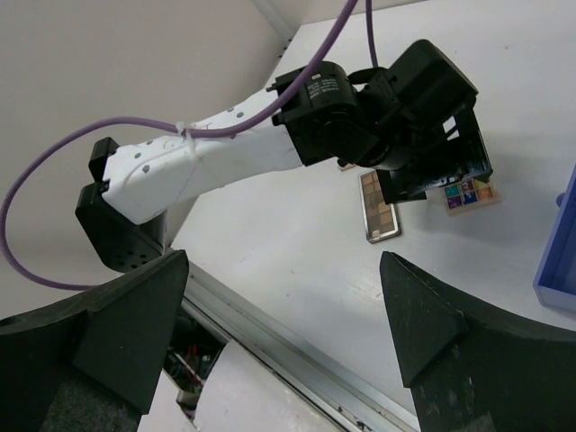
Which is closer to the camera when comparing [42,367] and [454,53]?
[42,367]

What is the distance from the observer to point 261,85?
3.307 feet

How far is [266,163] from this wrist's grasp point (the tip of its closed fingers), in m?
0.176

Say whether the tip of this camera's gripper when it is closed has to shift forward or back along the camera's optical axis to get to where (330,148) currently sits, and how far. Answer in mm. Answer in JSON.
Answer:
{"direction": "forward", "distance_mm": 150}

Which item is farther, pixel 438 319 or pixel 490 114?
pixel 490 114

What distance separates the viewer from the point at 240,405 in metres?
0.540

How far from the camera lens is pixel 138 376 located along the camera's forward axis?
104mm

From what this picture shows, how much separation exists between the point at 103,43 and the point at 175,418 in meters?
0.751

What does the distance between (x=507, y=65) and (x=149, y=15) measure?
0.724 meters

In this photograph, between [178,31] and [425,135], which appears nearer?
[425,135]

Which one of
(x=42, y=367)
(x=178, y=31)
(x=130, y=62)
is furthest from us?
(x=178, y=31)

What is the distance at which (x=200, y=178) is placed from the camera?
0.315 m

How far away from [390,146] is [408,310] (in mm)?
238

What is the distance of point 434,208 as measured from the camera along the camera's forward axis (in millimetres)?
505

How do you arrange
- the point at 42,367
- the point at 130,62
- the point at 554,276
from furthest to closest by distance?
the point at 130,62 > the point at 554,276 > the point at 42,367

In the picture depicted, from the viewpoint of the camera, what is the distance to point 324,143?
294 mm

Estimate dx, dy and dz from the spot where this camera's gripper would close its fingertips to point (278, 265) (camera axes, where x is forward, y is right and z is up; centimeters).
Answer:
(48.4, -2.5, -7.3)

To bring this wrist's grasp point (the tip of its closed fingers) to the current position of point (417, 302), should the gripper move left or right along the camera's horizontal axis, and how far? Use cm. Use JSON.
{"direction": "right", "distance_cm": 4.1}

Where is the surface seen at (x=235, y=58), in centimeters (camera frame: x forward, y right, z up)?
(93.6, -16.2, 41.4)

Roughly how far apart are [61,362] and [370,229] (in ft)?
1.657

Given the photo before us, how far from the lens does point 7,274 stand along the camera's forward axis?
27.53 inches

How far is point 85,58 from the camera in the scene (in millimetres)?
713

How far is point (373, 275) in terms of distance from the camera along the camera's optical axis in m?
0.515

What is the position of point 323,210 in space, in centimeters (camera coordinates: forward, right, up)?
(62.7, 4.9, 0.6)

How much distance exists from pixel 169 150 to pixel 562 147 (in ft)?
1.524

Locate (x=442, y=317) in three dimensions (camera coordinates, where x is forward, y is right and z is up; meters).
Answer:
(0.086, 0.036, -0.025)

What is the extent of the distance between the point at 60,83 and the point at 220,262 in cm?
47.8
